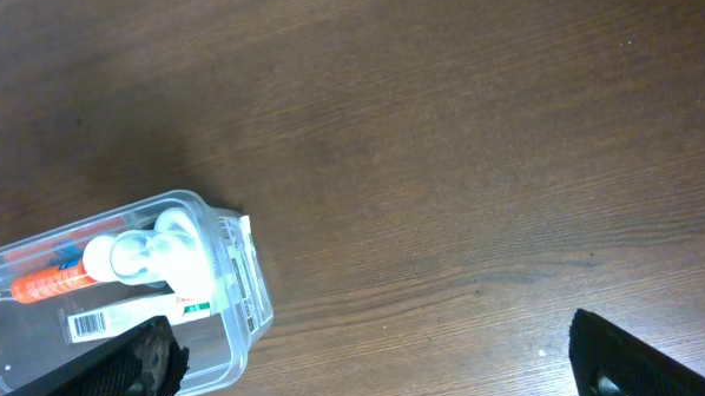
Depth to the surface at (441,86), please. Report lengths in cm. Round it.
About 34 centimeters
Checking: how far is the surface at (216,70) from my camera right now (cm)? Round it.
About 36 centimeters
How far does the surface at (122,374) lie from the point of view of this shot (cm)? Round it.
About 7 centimeters
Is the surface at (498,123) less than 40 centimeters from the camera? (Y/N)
Y
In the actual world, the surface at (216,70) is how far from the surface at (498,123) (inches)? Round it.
About 10 inches
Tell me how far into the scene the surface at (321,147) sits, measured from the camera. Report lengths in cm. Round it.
About 35 centimeters
